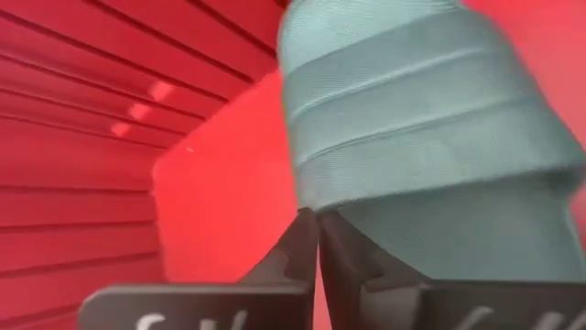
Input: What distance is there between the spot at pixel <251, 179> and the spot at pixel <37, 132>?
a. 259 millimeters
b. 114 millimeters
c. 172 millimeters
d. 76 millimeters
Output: c
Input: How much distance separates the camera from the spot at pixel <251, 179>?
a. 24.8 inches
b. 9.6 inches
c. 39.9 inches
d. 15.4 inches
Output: b
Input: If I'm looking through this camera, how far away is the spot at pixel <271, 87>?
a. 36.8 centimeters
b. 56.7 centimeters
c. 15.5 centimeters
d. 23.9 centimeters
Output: d
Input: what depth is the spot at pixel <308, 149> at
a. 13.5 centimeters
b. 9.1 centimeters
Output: a
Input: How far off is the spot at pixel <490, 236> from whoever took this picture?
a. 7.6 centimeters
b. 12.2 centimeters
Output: b
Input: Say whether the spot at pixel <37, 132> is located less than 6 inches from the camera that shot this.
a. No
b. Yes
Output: a
